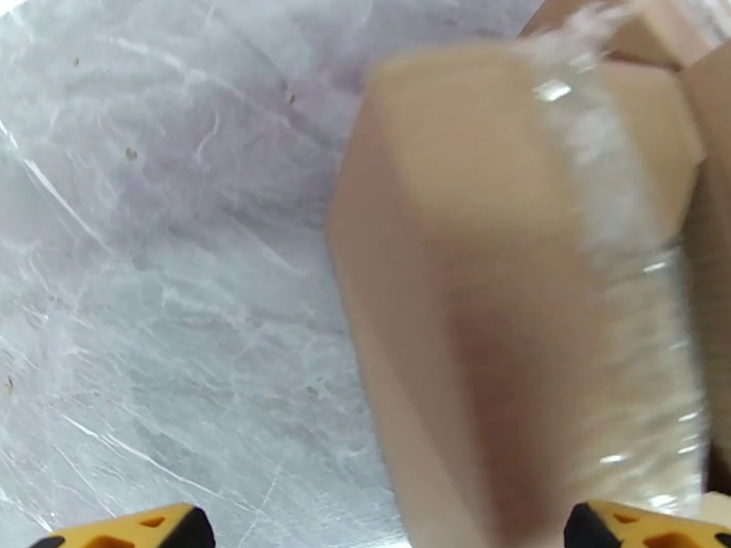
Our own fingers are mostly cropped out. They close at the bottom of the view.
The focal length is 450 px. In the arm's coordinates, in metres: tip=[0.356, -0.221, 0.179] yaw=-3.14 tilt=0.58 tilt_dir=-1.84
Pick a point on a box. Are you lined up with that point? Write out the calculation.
Box: pixel (462, 272)
Going straight down, the gripper lands at: (344, 416)
Offset right in the picture ≈ 0.014 m
Offset up in the picture ≈ 0.058 m
Picture right, in the arm's axes = (cos(yaw), sin(yaw)) = (cos(-3.14), sin(-3.14)) = (-1.000, -0.002)
Picture up, in the arm's axes = (-sin(yaw), cos(yaw)) = (0.002, -1.000)
Move = offset right × picture right + offset up × picture up = 0.014 × (-1.000, -0.002) + 0.058 × (0.002, -1.000) = (-0.014, -0.058) m
New position = tip + move = (0.356, -0.221) + (-0.014, -0.058) = (0.342, -0.279) m
Length of the move = √((-0.014)² + (-0.058)²) = 0.060 m
Lined up (within 0.02 m)? 0.060 ≥ 0.02, so no
